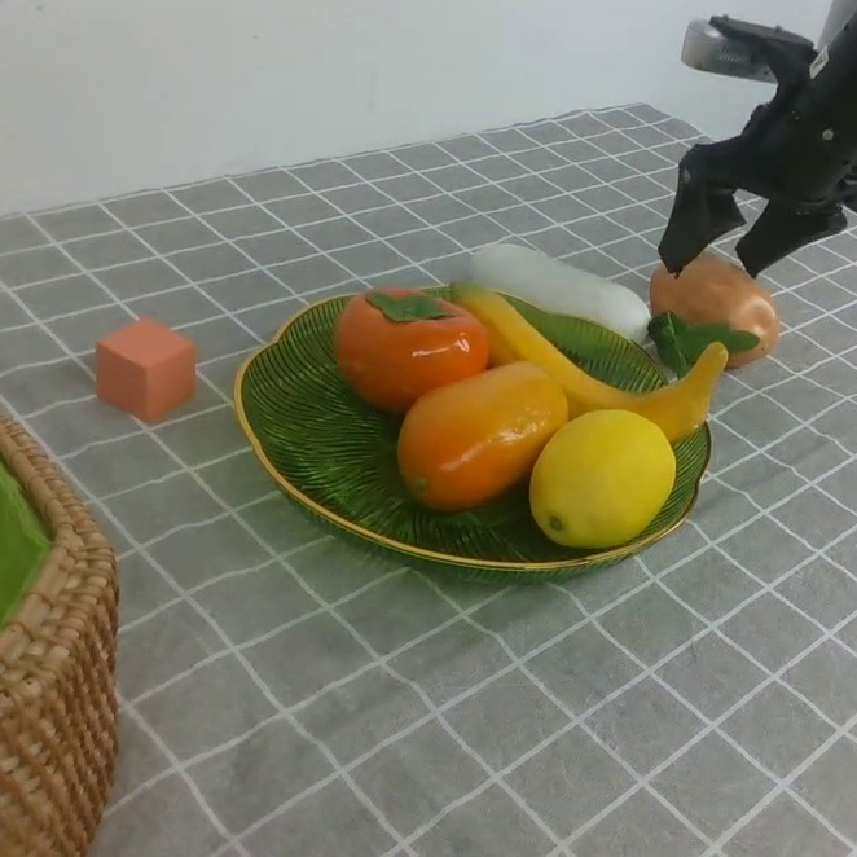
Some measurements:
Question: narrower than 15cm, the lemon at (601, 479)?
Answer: Yep.

